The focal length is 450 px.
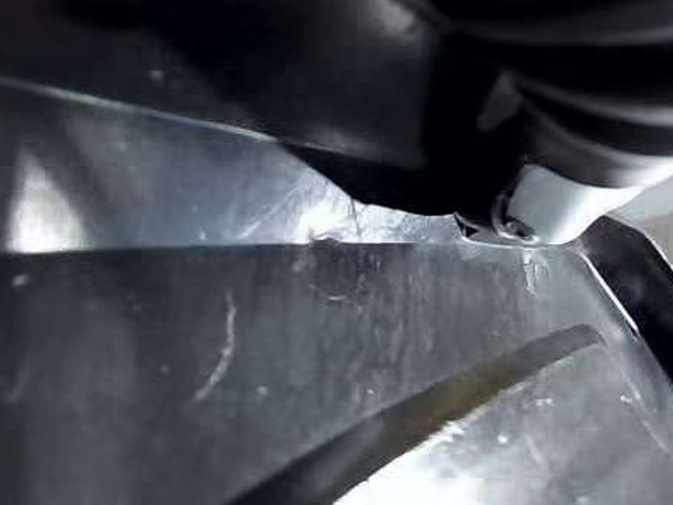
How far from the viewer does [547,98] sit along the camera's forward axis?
9.3 cm

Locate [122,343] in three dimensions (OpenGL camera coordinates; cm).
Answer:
(-6.1, -2.5, -13.1)

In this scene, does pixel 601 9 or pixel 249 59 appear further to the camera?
pixel 249 59

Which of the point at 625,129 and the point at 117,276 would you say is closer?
the point at 625,129

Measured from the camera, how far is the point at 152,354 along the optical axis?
135 millimetres

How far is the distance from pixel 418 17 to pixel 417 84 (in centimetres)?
1.9

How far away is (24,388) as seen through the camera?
0.115 meters

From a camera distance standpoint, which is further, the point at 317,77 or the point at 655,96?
the point at 317,77

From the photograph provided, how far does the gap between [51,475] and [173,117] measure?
94 millimetres

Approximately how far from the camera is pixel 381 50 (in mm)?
104

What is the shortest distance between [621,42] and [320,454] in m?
0.141

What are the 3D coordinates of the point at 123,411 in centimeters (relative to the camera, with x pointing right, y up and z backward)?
(-5.8, -4.3, -12.7)

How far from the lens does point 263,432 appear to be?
0.146m

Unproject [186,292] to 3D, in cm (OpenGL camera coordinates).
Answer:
(-4.7, -1.2, -14.4)

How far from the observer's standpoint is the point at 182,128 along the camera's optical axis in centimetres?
12.4

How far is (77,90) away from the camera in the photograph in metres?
0.129

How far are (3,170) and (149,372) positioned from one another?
0.068 metres

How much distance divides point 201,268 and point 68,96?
0.206 ft

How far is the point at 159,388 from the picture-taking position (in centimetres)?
13.4

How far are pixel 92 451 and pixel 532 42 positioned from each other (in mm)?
141

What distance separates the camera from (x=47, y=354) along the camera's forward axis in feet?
0.394
